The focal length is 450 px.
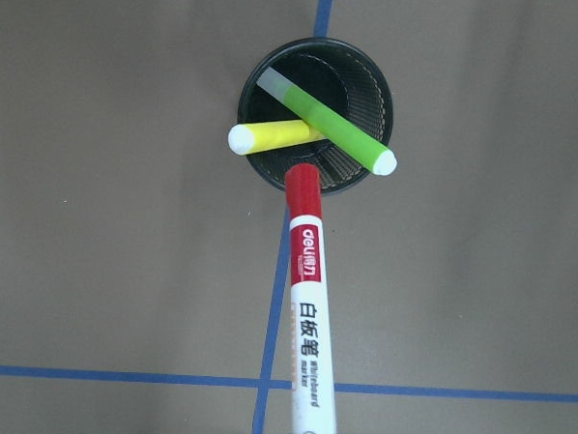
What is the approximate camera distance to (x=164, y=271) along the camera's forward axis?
1.262 ft

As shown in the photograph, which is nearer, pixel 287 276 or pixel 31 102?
pixel 31 102

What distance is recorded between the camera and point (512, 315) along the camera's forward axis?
0.435 metres

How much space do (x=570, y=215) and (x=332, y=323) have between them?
0.236m

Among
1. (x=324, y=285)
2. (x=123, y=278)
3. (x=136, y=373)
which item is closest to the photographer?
(x=324, y=285)

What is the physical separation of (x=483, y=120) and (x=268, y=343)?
0.271 metres

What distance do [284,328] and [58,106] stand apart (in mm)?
263

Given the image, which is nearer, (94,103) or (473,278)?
(94,103)

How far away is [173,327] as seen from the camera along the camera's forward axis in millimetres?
403

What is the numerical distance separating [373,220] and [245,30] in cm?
18.5

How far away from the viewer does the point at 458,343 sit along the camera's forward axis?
439mm

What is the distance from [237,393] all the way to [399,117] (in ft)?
0.971

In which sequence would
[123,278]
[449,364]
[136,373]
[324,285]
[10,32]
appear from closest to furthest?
[324,285] < [10,32] < [123,278] < [136,373] < [449,364]

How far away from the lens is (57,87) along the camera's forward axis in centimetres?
32.9

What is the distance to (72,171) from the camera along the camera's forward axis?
13.77 inches

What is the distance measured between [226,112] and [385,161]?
0.148m

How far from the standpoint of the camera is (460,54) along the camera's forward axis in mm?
351

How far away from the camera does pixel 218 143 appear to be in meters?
0.354

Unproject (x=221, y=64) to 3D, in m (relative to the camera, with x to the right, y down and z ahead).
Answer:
(-0.050, -0.114, 0.336)

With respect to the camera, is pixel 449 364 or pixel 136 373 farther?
pixel 449 364

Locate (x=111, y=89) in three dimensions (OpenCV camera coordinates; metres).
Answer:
(-0.132, -0.095, 0.334)

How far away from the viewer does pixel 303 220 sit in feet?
0.651

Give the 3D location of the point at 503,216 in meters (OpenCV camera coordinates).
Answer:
(0.189, -0.001, 0.399)
